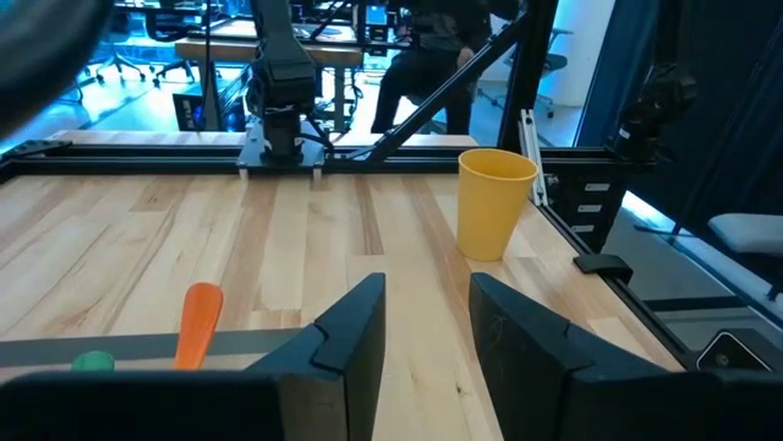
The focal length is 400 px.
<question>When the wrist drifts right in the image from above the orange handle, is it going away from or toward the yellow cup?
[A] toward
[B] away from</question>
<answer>A</answer>
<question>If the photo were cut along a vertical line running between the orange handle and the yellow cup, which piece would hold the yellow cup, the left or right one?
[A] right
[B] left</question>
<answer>A</answer>
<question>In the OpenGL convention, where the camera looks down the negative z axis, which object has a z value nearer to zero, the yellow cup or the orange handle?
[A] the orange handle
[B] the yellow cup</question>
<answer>A</answer>
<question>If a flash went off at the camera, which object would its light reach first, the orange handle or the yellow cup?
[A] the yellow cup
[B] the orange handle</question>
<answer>B</answer>
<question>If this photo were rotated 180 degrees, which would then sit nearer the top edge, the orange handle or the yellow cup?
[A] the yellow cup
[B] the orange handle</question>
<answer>B</answer>
